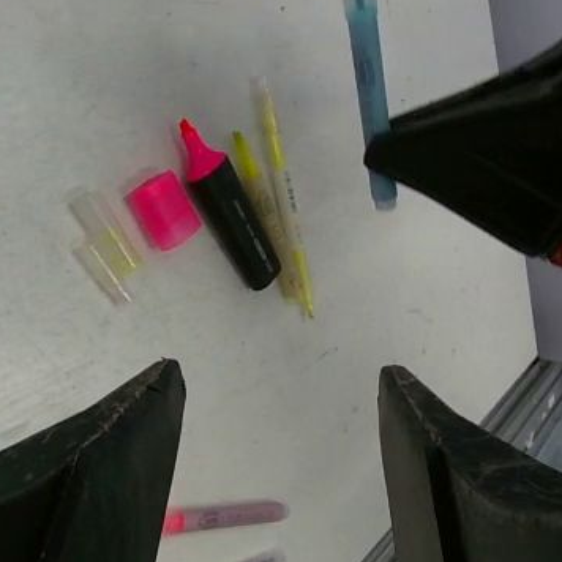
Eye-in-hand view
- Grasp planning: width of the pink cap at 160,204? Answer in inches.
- approximately 1.0 in
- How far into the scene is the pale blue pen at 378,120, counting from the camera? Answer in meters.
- approximately 0.246 m
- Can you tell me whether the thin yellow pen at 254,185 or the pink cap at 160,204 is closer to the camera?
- the pink cap
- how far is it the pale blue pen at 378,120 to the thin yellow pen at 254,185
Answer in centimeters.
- approximately 11.1 cm
